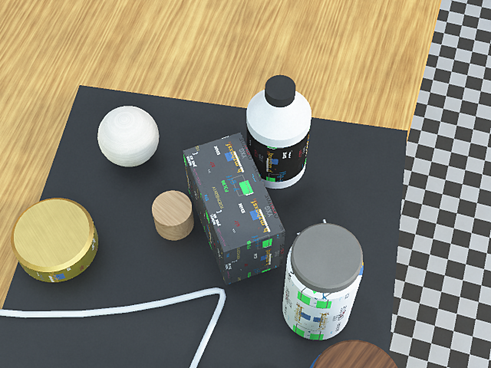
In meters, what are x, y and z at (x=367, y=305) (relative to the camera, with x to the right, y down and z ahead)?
(0.124, 0.124, 0.793)

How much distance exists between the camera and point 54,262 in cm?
78.1

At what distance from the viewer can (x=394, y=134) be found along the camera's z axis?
2.943ft

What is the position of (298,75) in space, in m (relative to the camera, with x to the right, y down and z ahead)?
(0.065, -0.131, 0.944)

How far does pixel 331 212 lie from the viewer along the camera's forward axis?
2.778 ft

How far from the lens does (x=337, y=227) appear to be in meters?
0.687

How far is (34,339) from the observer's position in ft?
2.550

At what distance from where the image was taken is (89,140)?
0.895 m

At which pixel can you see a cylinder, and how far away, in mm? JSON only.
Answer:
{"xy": [173, 215], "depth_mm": 808}

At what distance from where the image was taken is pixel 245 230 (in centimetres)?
74.5

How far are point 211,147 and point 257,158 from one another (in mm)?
57

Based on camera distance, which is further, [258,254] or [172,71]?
[172,71]

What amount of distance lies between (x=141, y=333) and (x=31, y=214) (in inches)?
6.66

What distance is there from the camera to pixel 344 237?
0.682m

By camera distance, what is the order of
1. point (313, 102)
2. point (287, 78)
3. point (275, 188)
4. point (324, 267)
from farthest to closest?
point (313, 102) → point (275, 188) → point (287, 78) → point (324, 267)

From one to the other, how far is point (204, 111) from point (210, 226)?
0.193 m

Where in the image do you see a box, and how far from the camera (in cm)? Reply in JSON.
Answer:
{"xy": [234, 208], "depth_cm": 75.7}

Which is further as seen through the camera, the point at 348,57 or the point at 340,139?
the point at 348,57

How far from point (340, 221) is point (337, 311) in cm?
15.4
